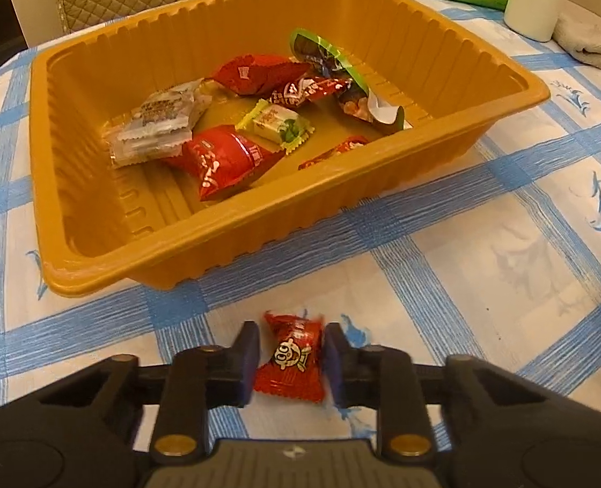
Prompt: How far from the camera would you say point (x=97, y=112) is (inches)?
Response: 10.1 inches, roughly.

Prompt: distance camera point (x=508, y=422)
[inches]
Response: Around 2.4 inches.

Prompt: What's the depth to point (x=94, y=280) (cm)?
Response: It's about 11.7 centimeters away.

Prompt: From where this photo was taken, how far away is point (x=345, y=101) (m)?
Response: Depth: 0.253 meters.

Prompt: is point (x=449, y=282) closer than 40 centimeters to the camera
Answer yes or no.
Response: yes

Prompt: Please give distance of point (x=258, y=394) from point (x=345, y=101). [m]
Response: They're about 0.189 meters apart.

